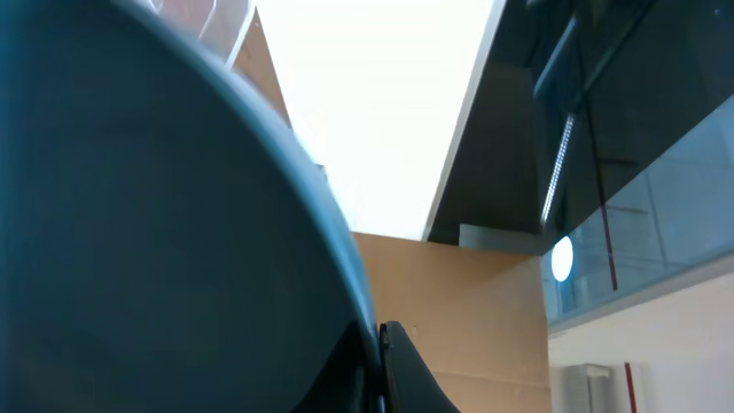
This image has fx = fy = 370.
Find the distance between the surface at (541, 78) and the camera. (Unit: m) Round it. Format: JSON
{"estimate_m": 1.38}
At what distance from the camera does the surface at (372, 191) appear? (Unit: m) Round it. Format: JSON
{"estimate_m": 1.06}
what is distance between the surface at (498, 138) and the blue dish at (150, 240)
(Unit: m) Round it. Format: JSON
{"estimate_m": 1.57}
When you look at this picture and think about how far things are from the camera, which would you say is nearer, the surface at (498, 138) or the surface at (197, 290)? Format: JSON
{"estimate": "surface at (197, 290)"}
